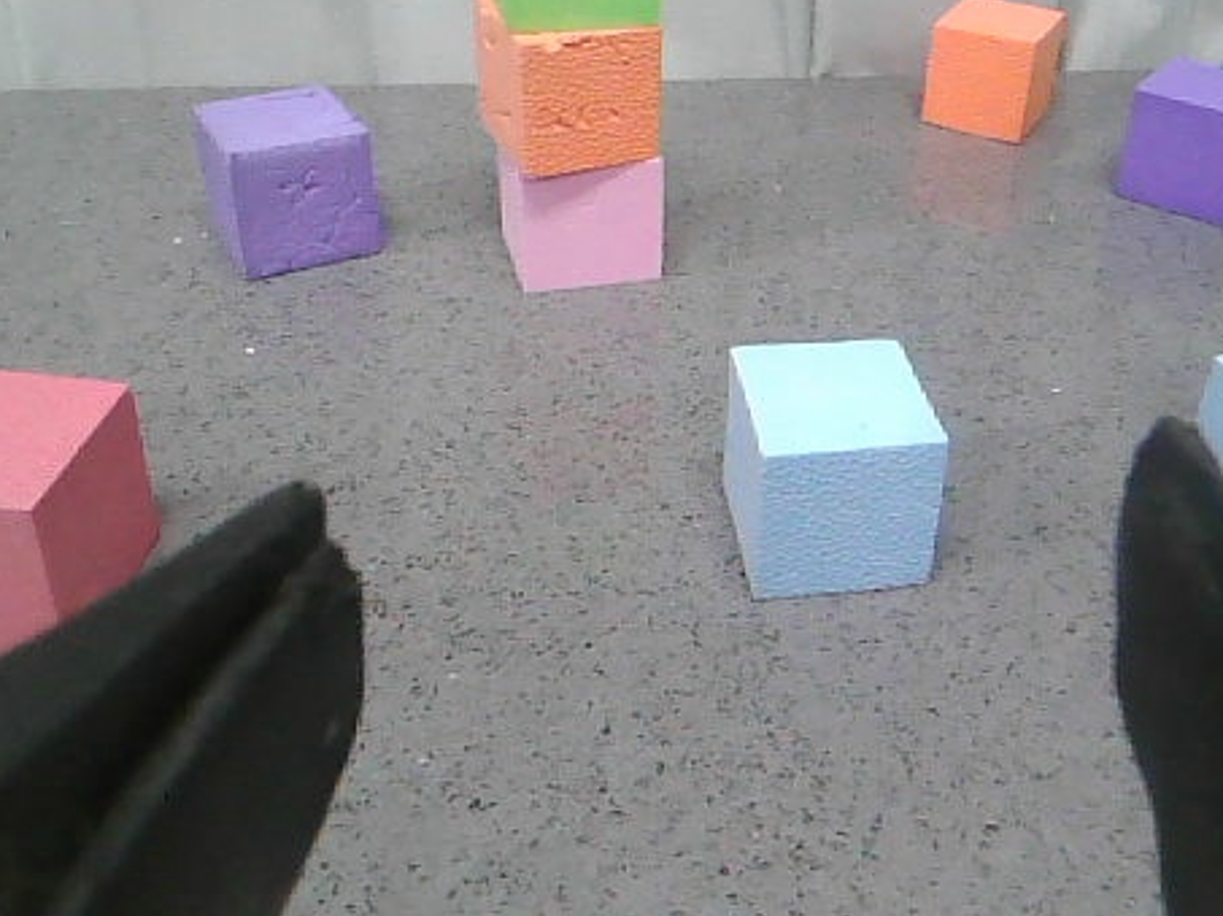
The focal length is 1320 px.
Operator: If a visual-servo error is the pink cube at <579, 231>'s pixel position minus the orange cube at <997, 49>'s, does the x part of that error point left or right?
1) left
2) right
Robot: 1) left
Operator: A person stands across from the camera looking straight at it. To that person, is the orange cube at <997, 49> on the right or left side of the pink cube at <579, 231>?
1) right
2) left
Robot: 2) left
